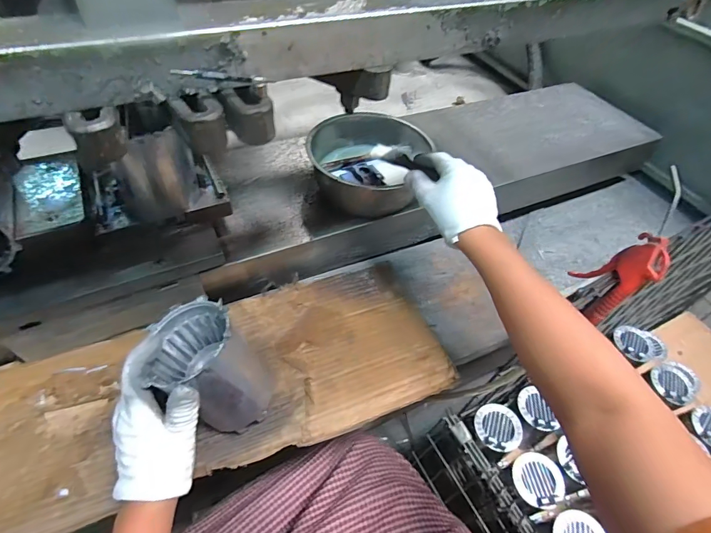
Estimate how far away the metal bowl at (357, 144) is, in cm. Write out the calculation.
Opposite edges: (306, 149), (435, 149)
Actual span ≈ 20.3 cm
Span in the image = 435 - 306 = 129 px
Focal length ≈ 410 px
Depth = focal length · actual span / span in the image = 410 · 20.3 / 129 = 64.5 cm
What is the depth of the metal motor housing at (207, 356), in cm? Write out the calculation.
Opposite edges: (166, 314), (243, 430)
Actual span ≈ 14.7 cm
Span in the image = √((243 - 166)² + (430 - 314)²) = 139 px
Depth = focal length · actual span / span in the image = 410 · 14.7 / 139 = 43.4 cm
